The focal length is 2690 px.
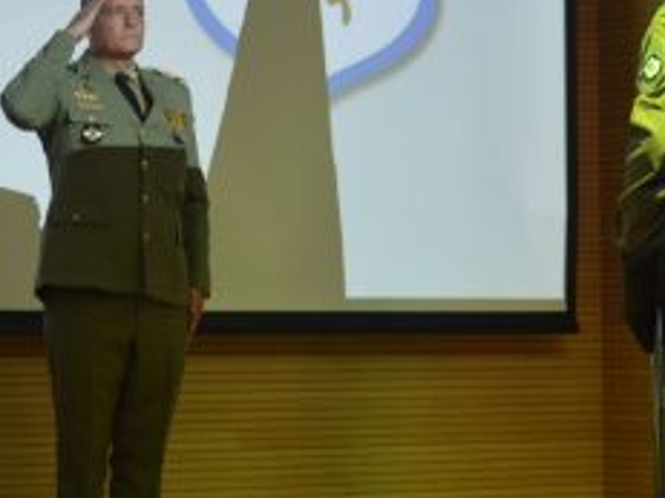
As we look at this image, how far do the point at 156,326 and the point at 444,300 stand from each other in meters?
1.62

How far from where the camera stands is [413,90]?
742 cm

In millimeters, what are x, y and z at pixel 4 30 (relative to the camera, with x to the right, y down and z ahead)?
(-822, -548, 6721)

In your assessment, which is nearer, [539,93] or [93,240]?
[93,240]

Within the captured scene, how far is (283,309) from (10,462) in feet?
2.83

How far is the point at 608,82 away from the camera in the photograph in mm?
7880

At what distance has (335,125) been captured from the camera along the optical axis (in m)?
7.28

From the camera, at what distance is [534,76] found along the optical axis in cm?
760

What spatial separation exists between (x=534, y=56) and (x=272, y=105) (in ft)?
2.84

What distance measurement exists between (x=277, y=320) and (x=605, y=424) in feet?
4.03

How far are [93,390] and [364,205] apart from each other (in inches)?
61.7

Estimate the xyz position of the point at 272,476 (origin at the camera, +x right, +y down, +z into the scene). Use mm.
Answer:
(-164, 615, 7301)

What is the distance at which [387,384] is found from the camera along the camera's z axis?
24.6 ft

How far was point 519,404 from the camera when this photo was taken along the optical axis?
305 inches

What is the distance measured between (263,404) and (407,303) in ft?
1.61

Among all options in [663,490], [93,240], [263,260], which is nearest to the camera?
[663,490]

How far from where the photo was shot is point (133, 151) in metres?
5.96

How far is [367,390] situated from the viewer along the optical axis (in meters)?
7.45

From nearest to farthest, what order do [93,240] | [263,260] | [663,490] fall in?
[663,490] < [93,240] < [263,260]

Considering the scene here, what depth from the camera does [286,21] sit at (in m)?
7.21

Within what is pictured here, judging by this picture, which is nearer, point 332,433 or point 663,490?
point 663,490

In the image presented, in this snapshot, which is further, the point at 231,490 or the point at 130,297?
the point at 231,490

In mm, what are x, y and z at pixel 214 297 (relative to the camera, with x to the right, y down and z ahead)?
(-311, 129, 7104)
